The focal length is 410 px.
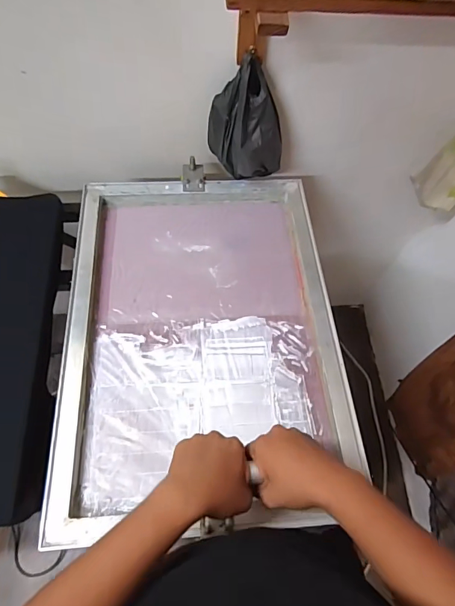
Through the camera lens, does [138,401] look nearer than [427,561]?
No

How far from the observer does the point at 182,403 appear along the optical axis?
663 mm

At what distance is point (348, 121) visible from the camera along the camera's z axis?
3.759 feet

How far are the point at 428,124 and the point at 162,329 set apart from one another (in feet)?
2.82

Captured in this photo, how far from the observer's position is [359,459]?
0.61m

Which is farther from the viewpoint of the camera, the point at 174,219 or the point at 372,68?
the point at 372,68

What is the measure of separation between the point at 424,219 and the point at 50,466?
112.7 centimetres

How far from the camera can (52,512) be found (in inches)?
21.88

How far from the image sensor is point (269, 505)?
478 millimetres

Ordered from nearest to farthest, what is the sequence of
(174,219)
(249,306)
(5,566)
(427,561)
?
(427,561) → (249,306) → (174,219) → (5,566)

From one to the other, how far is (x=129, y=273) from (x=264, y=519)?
19.04 inches

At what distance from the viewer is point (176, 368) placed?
2.264 ft

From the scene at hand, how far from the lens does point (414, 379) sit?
122.4 centimetres

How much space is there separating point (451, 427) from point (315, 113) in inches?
36.90

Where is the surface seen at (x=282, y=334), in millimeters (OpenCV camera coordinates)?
(99, 57, 730)

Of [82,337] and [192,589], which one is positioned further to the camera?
[82,337]

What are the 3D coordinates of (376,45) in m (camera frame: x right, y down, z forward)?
(0.358, -0.618, 0.977)

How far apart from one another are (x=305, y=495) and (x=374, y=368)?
4.006ft

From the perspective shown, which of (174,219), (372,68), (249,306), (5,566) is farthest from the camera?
(5,566)

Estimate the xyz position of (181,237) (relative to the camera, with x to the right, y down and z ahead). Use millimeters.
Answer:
(-93, -132, 822)

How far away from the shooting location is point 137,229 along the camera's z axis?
830 mm

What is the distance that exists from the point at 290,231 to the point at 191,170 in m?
0.25

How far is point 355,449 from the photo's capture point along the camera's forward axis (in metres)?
0.62
